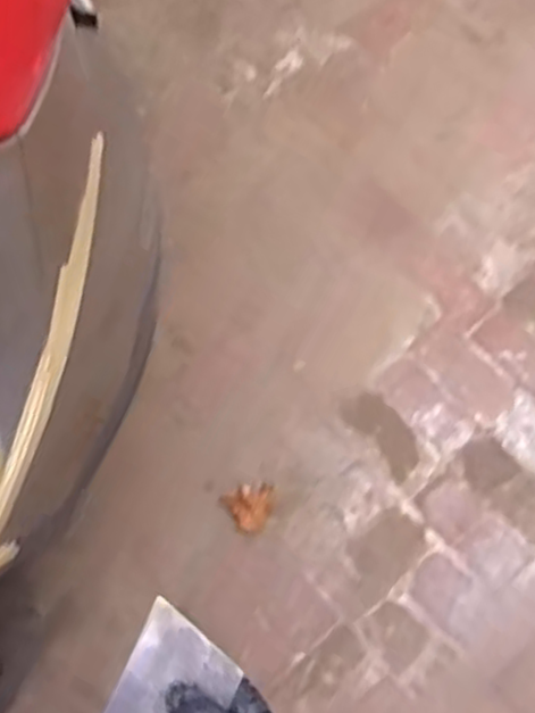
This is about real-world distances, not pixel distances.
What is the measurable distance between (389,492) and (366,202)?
66.8 cm

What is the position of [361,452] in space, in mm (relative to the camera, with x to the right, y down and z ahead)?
(187, 191, 1647)

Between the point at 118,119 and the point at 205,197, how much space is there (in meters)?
1.063

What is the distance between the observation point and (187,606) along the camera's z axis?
4.901 ft

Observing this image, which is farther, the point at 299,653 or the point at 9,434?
the point at 299,653

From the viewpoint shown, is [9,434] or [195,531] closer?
[9,434]

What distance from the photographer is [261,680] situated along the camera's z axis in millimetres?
1450

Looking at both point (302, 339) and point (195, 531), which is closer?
point (195, 531)

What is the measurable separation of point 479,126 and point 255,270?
0.611m

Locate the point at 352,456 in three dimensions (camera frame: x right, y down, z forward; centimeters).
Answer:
(16.9, 20.0, 163.9)

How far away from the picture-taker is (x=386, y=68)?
200.6 centimetres

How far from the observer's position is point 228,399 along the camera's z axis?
163.6cm

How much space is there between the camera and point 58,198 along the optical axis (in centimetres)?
72.2

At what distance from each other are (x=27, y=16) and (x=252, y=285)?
1.212 meters

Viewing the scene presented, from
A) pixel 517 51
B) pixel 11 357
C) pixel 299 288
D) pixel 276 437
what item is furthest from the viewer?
pixel 517 51

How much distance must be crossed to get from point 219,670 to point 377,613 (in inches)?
41.29

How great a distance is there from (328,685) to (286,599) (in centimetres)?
16.9

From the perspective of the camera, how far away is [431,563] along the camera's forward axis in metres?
1.562

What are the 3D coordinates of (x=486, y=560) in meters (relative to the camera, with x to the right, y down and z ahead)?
(0.418, 0.389, 1.572)

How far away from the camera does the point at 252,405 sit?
163.9 centimetres

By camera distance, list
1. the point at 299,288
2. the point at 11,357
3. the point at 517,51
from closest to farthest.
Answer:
the point at 11,357 → the point at 299,288 → the point at 517,51

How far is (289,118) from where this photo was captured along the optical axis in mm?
1961

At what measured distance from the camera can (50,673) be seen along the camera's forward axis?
143.0cm
